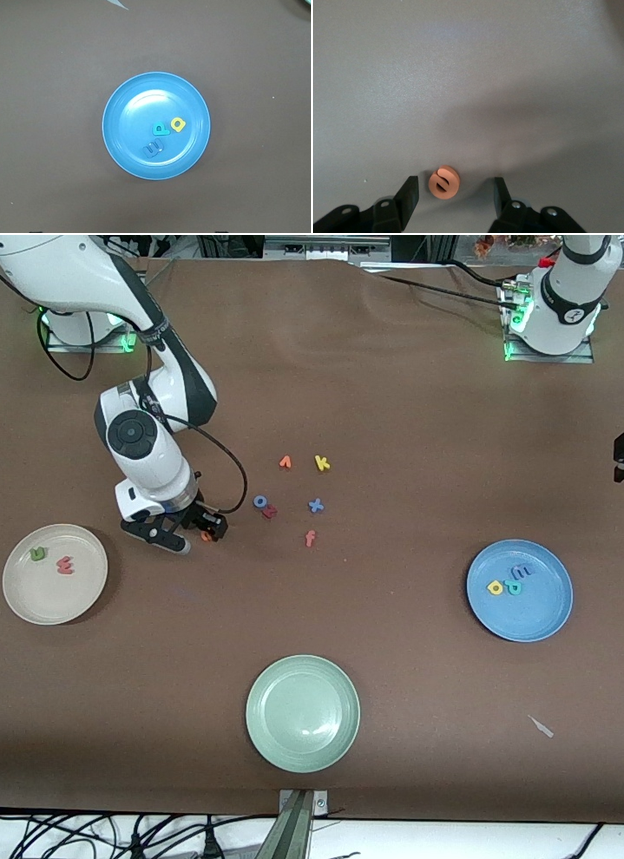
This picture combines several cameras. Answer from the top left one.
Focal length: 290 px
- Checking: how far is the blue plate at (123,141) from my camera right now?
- approximately 21.3 inches
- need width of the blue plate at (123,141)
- approximately 7.7 inches
